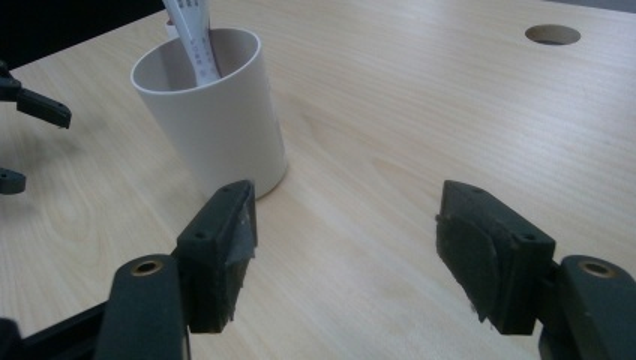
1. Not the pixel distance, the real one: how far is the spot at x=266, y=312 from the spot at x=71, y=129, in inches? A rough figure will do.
12 in
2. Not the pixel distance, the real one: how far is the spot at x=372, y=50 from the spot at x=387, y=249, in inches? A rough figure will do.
10 in
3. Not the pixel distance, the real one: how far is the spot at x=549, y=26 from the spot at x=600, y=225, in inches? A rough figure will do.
11 in
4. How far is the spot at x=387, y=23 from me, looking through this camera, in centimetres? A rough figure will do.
41 cm
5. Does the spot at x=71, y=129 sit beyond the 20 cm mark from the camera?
yep
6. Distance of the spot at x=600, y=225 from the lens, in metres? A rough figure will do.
0.19 m
